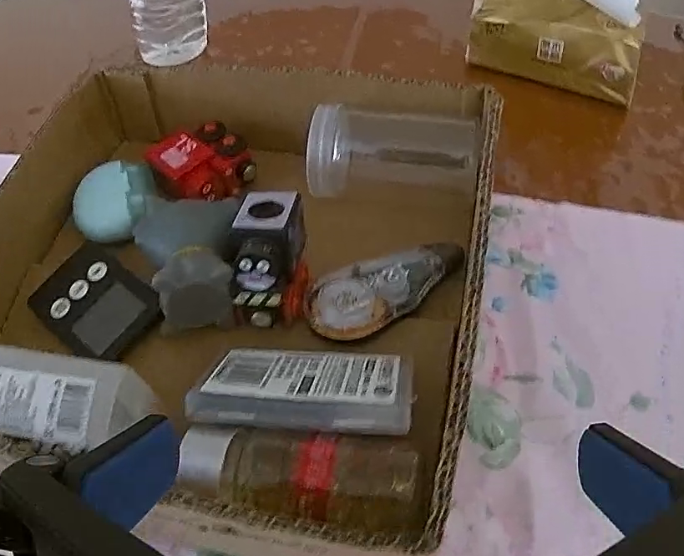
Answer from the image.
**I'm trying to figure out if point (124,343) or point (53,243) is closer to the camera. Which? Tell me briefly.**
Point (124,343) is nearer.

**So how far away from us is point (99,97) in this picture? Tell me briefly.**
Approximately 36.7 cm.

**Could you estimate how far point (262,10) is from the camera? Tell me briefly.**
Point (262,10) sits about 53.7 cm away.

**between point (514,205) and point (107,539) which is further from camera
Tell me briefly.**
I think point (514,205).

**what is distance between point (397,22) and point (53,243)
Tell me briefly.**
About 34.1 cm, straight-line.

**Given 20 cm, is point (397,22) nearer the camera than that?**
No

